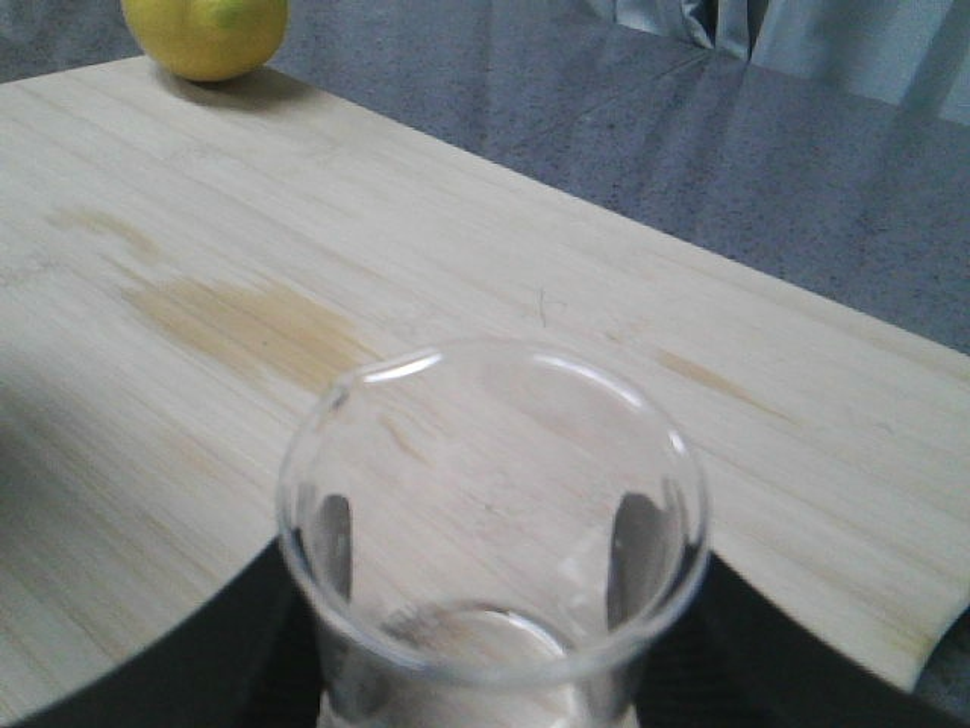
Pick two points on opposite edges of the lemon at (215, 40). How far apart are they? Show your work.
Actual span ≈ 5.7 cm
Edges: (137, 40), (281, 40)
Span in the image = 281 - 137 = 144 px
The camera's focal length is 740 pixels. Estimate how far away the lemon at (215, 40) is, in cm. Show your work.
Depth = focal length · actual span / span in the image = 740 · 5.7 / 144 = 29.3 cm
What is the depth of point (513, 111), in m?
0.41
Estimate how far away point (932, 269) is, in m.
0.32
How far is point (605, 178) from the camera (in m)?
0.35
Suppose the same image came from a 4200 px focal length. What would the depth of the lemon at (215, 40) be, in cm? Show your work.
Depth = focal length · actual span / span in the image = 4200 · 5.7 / 144 = 166.2 cm
